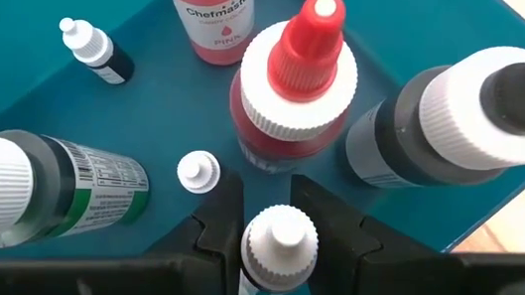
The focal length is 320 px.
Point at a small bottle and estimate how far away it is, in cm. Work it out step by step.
Pixel: (97, 51)
Edges: (84, 64), (106, 35)
Size in pixels = sqrt((106 - 84)^2 + (64 - 35)^2) = 36 px
Physical size ≈ 1.7 cm
Depth = focal length * physical size / size in pixels = 320 * 1.7 / 36 = 15.1 cm
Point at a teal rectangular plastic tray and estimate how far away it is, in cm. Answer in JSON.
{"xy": [2, 80], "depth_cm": 16.5}
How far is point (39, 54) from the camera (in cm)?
16.8
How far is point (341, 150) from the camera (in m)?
0.163
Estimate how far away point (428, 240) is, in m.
0.106
